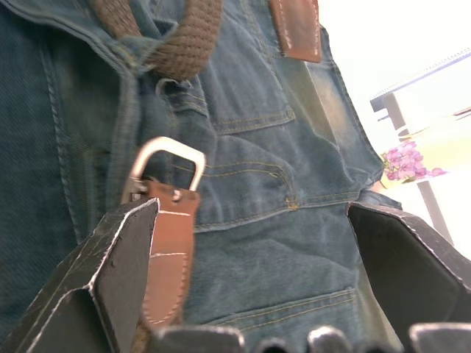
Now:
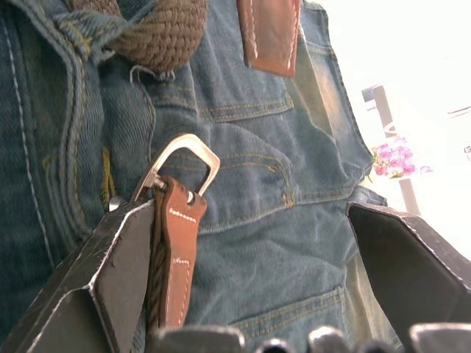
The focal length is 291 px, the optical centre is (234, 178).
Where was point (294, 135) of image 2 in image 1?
[296, 144]
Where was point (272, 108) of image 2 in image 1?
[273, 120]
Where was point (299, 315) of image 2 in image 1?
[307, 310]
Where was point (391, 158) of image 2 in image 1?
[401, 162]
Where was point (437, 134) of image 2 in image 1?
[445, 136]
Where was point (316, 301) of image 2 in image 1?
[325, 299]
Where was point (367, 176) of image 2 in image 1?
[379, 182]
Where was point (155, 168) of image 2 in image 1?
moved
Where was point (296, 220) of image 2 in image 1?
[301, 222]
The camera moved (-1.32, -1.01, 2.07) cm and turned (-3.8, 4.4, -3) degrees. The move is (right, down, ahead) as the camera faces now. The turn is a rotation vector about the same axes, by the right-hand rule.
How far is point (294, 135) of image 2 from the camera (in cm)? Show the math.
Same point in image 1: (296, 144)
Lens distortion: small
Without the rotation = (296, 144) rotated by (3.8, -4.4, 3) degrees = (276, 128)
Parallax in x = 276 - 294 = -18 px
Pixels from centre = 276 - 234 = 42 px
Depth = (focal length × move right - pixels from centre × move ahead) / parallax = (291 × (-1.32) - 42 × 2.07) / (-18) = (-384.12 - 86.94) / (-18) = -471.06 / (-18) = 26.2 cm
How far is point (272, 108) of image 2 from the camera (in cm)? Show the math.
Same point in image 1: (273, 120)
Lens distortion: small
Without the rotation = (273, 120) rotated by (3.8, -4.4, 3) degrees = (254, 102)
Parallax in x = 254 - 272 = -18 px
Pixels from centre = 254 - 234 = 20 px
Depth = (focal length × move right - pixels from centre × move ahead) / parallax = (291 × (-1.32) - 20 × 2.07) / (-18) = (-384.12 - 41.4) / (-18) = -425.52 / (-18) = 23.6 cm
